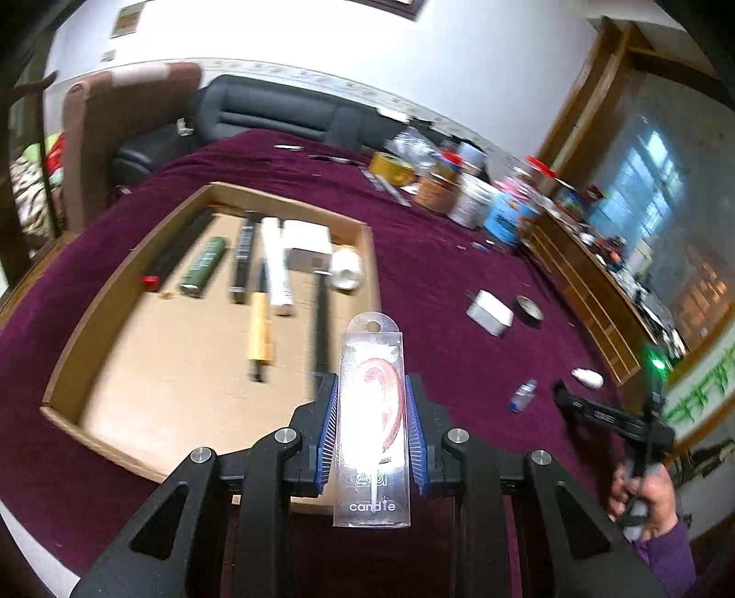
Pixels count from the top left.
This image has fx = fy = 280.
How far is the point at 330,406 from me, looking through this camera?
approximately 9.5 cm

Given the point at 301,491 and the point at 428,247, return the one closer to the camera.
the point at 301,491

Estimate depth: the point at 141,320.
approximately 16.7 cm

